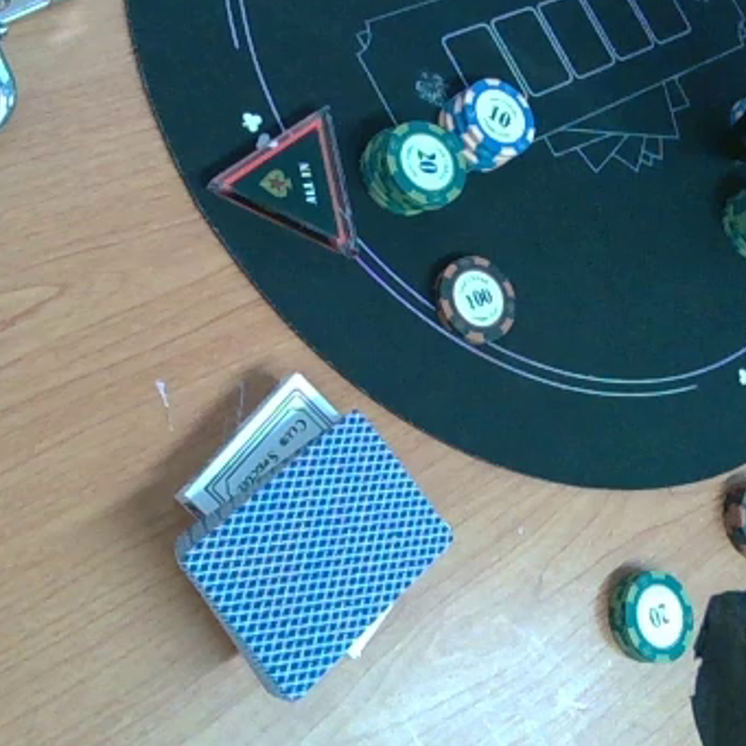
the red triangle marker forward distance from tips along the tool axis ... 11.3 inches.
distance from fingertips to the blue-backed card deck at pixel <298, 565> ... 8.1 inches.
